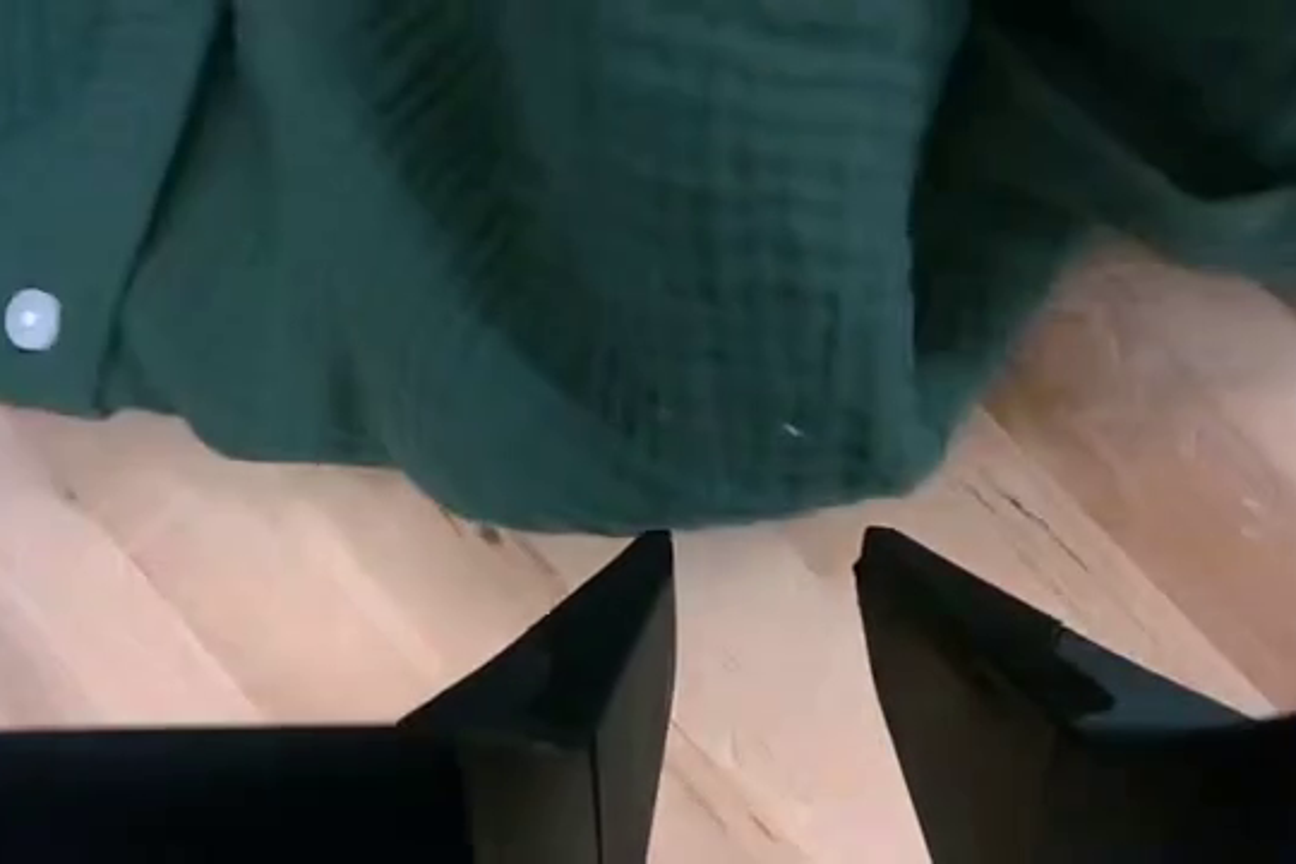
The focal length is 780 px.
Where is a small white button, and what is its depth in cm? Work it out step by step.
Location: (34, 313)
Edge pixels: (29, 348), (36, 289)
Size in pixels = sqrt((36 - 29)**2 + (348 - 289)**2) = 59 px
Actual size ~ 1.4 cm
Depth = focal length * actual size / size in pixels = 780 * 1.4 / 59 = 18.5 cm
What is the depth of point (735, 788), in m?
0.162
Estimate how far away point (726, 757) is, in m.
0.162
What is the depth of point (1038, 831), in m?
0.061
